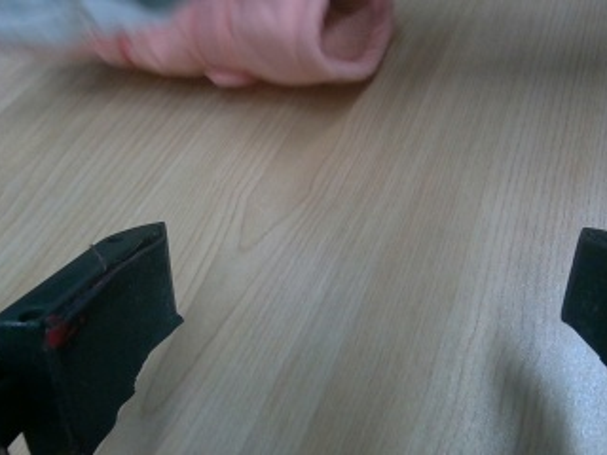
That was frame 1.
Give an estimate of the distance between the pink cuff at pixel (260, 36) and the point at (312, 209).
Approx. 71 millimeters.
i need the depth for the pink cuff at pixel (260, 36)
Approx. 162 millimeters.
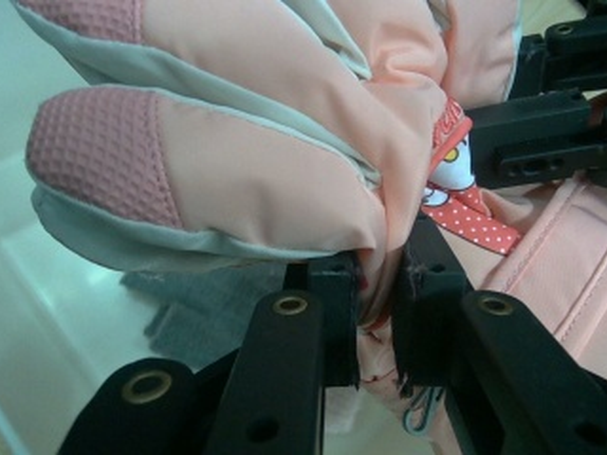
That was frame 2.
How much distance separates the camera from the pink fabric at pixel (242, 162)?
Approx. 75 millimeters.
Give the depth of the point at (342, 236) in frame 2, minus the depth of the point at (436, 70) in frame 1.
-101 millimeters.
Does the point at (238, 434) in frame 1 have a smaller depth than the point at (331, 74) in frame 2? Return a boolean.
False
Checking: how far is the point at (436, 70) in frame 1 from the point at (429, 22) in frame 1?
Approx. 40 millimeters.
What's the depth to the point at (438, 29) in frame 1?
Approx. 199 millimeters.
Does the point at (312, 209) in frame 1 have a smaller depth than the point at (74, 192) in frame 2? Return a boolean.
False
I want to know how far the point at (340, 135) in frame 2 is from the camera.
Approx. 83 millimeters.
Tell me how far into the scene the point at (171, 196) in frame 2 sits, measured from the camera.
Approx. 73 millimeters.
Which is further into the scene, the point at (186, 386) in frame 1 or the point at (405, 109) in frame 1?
The point at (405, 109) in frame 1.
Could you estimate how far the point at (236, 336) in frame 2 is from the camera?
Approx. 251 millimeters.
